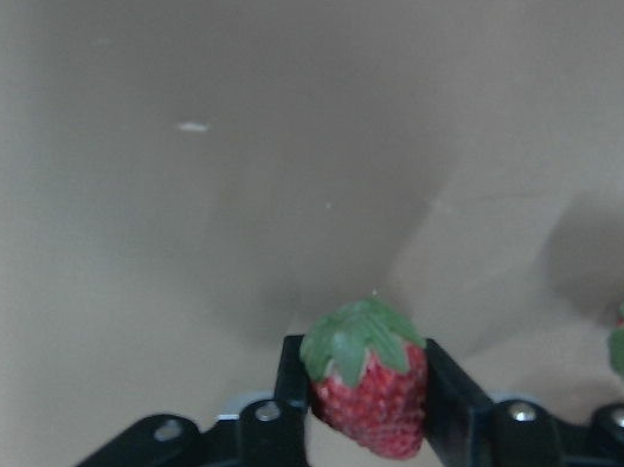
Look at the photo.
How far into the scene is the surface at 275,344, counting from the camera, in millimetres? Along the camera's viewing axis, the surface at 275,344 is 157 mm out.
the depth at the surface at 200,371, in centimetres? From the viewpoint of this photo, the surface at 200,371 is 16.5 cm away.
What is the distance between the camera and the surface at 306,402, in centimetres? The estimated depth of the surface at 306,402 from the camera is 12.1 cm.
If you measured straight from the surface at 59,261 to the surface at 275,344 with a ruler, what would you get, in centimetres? The segment joining the surface at 59,261 and the surface at 275,344 has a length of 6.1 cm.
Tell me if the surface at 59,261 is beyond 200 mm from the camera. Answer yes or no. no
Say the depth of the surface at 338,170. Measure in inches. The surface at 338,170 has a depth from the camera of 4.9 in.
